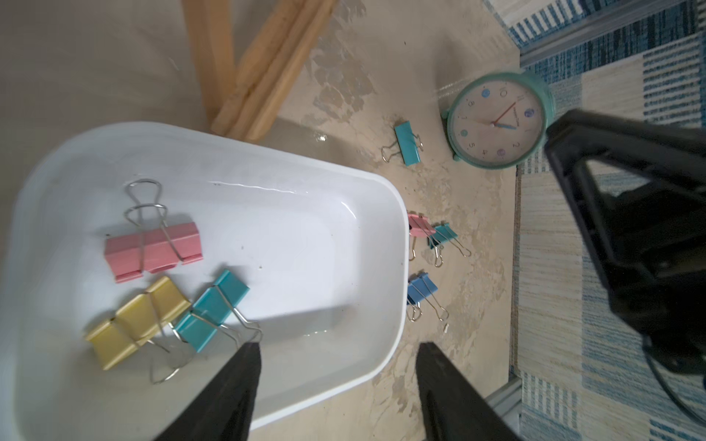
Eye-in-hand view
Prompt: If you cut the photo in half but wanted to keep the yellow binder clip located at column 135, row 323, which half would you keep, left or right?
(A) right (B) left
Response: B

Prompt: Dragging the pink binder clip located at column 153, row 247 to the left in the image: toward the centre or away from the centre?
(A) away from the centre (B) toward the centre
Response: A

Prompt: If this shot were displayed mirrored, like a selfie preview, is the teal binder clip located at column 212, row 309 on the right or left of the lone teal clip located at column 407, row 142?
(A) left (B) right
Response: B

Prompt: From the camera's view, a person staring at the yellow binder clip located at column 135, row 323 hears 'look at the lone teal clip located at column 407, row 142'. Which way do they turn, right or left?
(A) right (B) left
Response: A

